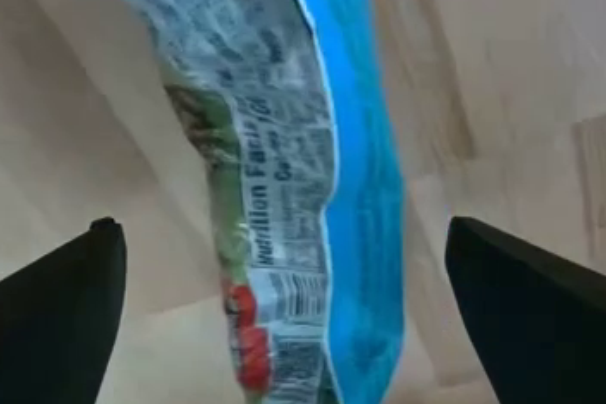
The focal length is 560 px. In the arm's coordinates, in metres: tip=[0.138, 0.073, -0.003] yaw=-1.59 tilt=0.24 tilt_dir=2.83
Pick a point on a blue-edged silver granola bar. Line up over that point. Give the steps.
Blue-edged silver granola bar: pixel (293, 174)
Going straight down, the gripper lands at: (303, 251)
Offset right in the image: about -0.003 m
Offset up in the image: about 0.025 m
Image right, in the arm's axes = (cos(yaw), sin(yaw)) = (cos(-1.59), sin(-1.59)) = (-0.019, -1.000)
Image up, in the arm's axes = (-sin(yaw), cos(yaw)) = (1.000, -0.019)
Move = offset right * image right + offset up * image up = -0.003 * (-0.019, -1.000) + 0.025 * (1.000, -0.019) = (0.025, 0.003) m
Goal = tip + move = (0.138, 0.073) + (0.025, 0.003) = (0.163, 0.076) m
Length of the move = sqrt(0.025^2 + 0.003^2) = 0.025 m
Lined up before moving (within 0.02 m)? 0.025 >= 0.02, so no
